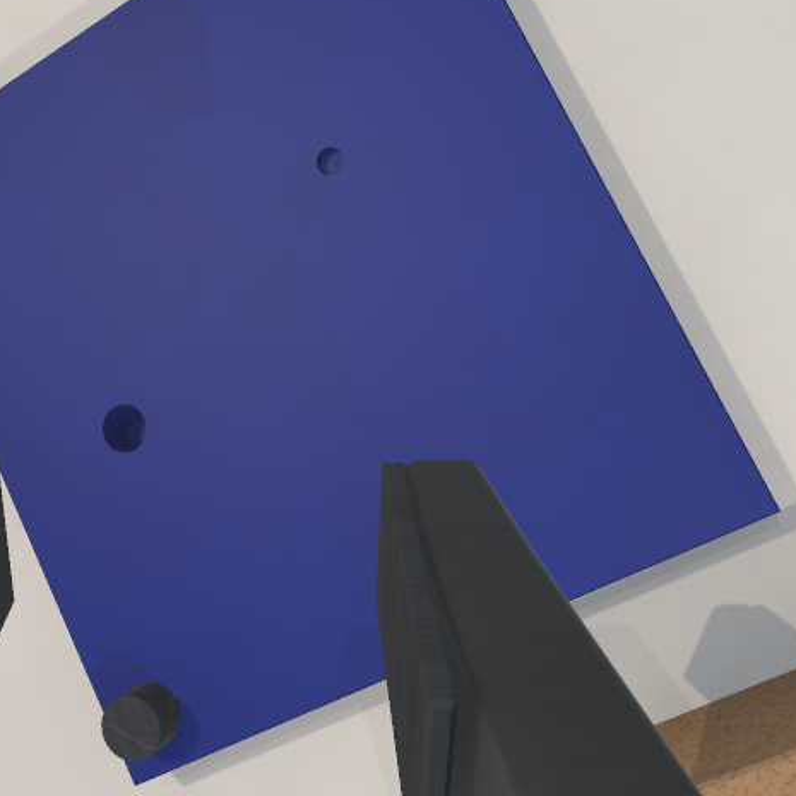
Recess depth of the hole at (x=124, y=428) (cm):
1.2 cm
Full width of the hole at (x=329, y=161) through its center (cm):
0.7 cm
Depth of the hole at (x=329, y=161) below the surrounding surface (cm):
0.3 cm
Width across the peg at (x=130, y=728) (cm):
1.6 cm
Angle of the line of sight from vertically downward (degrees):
13 deg
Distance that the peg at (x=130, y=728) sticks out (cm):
1.1 cm
